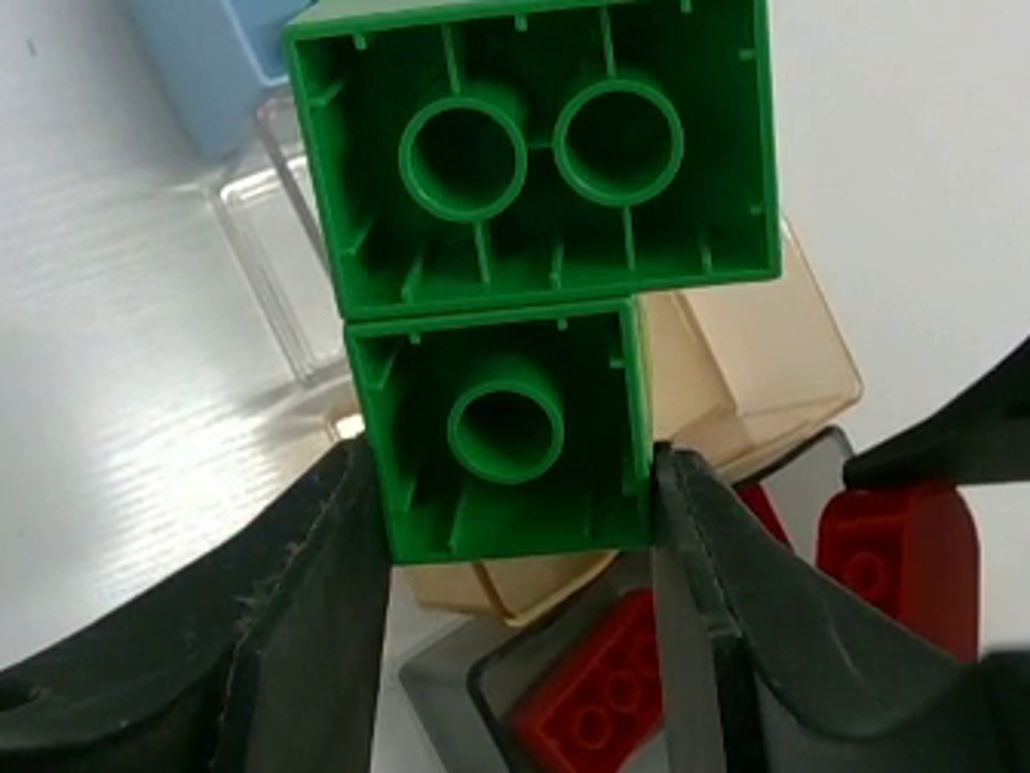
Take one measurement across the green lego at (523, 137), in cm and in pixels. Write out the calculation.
Physical size ≈ 4.7 cm
Edges: (310, 158), (771, 114)
Apparent size = √((771 − 310)² + (158 − 114)²) = 463 px
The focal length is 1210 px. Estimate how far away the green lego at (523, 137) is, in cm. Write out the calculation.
Distance = focal length × physical size ÷ apparent size = 1210 × 4.7 ÷ 463 = 12.3 cm
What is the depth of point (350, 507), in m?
0.121
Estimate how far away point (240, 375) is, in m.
0.375
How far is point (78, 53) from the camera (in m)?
0.370
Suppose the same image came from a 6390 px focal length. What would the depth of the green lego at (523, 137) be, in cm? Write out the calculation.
Distance = focal length × physical size ÷ apparent size = 6390 × 4.7 ÷ 463 = 64.9 cm
